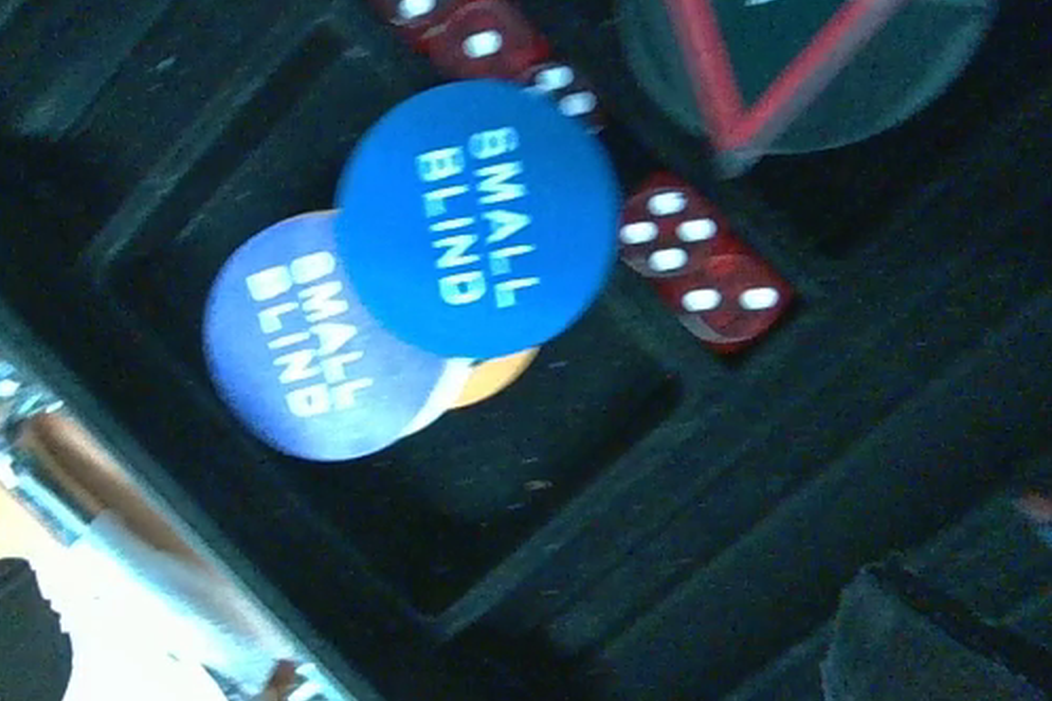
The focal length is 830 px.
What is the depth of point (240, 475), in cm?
16.0
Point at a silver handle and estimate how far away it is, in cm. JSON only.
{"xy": [138, 562], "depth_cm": 18.7}
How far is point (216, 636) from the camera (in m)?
0.182
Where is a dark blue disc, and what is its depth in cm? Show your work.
Location: (477, 217)
Edges: (339, 257), (615, 182)
Apparent span = sqrt((615 - 339)**2 + (257 - 182)**2) = 286 px
Real span ~ 5.0 cm
Distance from the camera = focal length * real span / apparent span = 830 * 5.0 / 286 = 14.5 cm
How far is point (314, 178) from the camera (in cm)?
17.1
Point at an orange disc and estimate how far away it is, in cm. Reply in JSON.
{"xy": [494, 375], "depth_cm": 16.3}
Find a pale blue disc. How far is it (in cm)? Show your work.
Location: (297, 346)
Edges: (233, 253), (396, 439)
Apparent span = sqrt((396 - 233)**2 + (439 - 253)**2) = 247 px
Real span ~ 4.8 cm
Distance from the camera = focal length * real span / apparent span = 830 * 4.8 / 247 = 16.1 cm
